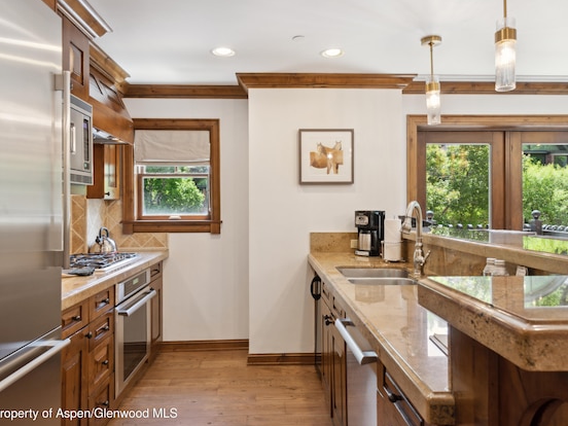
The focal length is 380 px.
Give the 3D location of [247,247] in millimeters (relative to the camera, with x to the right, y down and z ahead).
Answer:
(-354, 334, 3634)

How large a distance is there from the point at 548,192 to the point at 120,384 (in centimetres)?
419

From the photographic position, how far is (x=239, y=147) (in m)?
3.62

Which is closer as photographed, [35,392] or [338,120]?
[35,392]

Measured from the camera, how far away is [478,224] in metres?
3.79

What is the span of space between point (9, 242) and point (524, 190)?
13.7 ft

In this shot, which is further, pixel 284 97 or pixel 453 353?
pixel 284 97

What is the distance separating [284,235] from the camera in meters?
3.29

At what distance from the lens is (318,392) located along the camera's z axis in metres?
2.71

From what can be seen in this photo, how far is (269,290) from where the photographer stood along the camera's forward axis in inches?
129

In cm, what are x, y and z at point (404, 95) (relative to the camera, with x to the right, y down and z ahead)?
(114, -111, 357)

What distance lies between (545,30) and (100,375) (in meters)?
3.49

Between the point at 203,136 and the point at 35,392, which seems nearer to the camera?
the point at 35,392

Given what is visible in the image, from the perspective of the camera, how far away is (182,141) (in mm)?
3611

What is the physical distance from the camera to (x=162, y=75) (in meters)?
3.26

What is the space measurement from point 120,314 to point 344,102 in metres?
2.42

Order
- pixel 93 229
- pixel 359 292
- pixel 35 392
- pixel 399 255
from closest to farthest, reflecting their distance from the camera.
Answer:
pixel 35 392
pixel 359 292
pixel 399 255
pixel 93 229

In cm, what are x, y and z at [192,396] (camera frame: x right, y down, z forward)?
(-64, 130, 264)

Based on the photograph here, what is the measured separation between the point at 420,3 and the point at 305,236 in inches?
75.0

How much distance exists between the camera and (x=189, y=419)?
2349 millimetres

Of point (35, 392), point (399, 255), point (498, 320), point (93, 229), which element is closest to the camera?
point (498, 320)

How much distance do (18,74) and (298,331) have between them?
276 cm

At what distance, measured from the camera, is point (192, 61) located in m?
2.94
